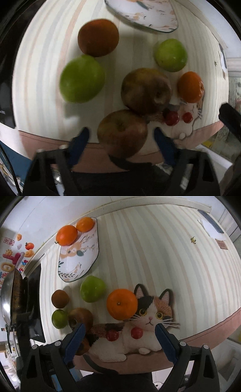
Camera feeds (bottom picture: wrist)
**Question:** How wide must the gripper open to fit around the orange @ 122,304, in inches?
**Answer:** 2.4 inches

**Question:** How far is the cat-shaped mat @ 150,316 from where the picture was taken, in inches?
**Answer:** 7.8 inches

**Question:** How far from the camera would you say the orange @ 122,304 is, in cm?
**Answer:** 16.6 centimeters

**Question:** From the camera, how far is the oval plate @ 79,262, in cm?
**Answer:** 25.0 centimeters

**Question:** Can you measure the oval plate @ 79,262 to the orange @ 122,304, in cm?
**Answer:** 19.3 centimeters

